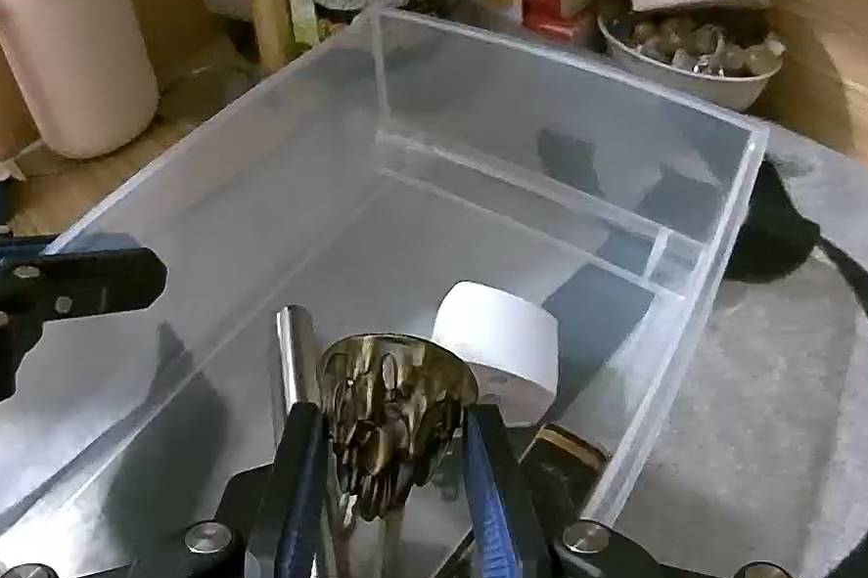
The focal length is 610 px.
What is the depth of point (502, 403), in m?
0.170
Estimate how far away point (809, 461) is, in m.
0.165
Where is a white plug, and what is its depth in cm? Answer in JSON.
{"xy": [499, 349], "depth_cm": 16.5}
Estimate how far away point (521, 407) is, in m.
0.171
